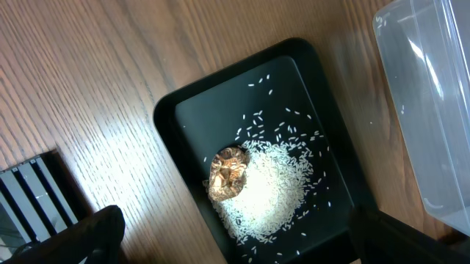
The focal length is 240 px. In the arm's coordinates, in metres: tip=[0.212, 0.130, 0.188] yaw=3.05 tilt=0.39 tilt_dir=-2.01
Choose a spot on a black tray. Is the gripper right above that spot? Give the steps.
Black tray: pixel (200, 112)
Going straight down, the gripper lands at: (213, 145)
Offset right in the picture ≈ -0.015 m
Offset up in the picture ≈ 0.040 m
Picture right, in the arm's axes = (cos(yaw), sin(yaw)) = (cos(3.05), sin(3.05)) = (-0.996, 0.091)
Picture up, in the arm's axes = (-sin(yaw), cos(yaw)) = (-0.091, -0.996)
Move = offset right · picture right + offset up · picture up = -0.015 · (-0.996, 0.091) + 0.040 · (-0.091, -0.996) = (0.011, -0.041) m
Target = tip + move = (0.212, 0.130) + (0.011, -0.041) = (0.223, 0.089) m
Length of the move = √(0.011² + (-0.041)²) = 0.042 m
Lined up (within 0.02 m)? 0.042 ≥ 0.02, so no
